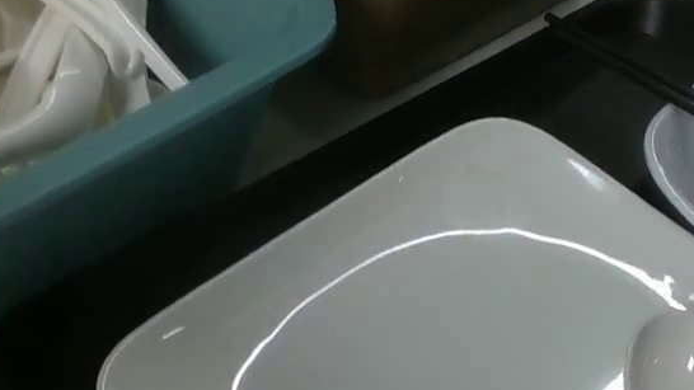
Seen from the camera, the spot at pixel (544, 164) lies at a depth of 50.0 cm.
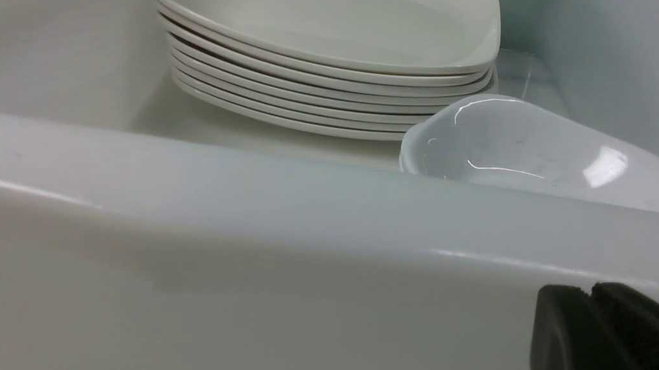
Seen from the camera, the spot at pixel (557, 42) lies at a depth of 55.2 cm.
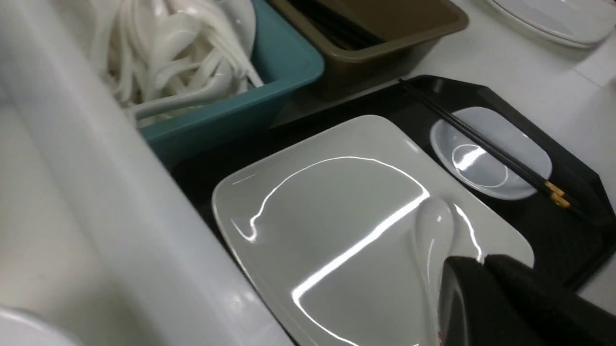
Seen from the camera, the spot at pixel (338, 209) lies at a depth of 43.1 cm.
